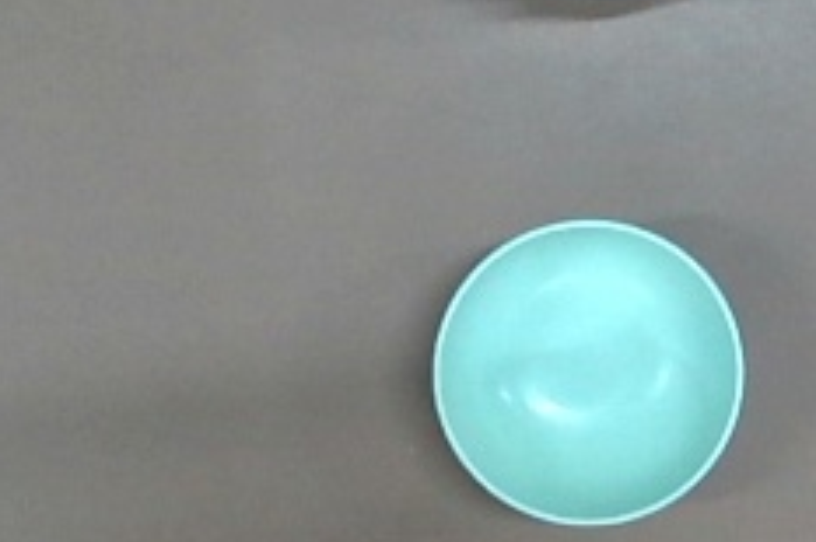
Estimate the width of the green bowl at pixel (x=586, y=354): is it below 20 centimeters?
(a) Yes (b) No
Answer: (a) Yes
camera fixed. does the green bowl at pixel (x=586, y=354) move left or right to get centred horizontally?
(a) right (b) left
Answer: (b) left
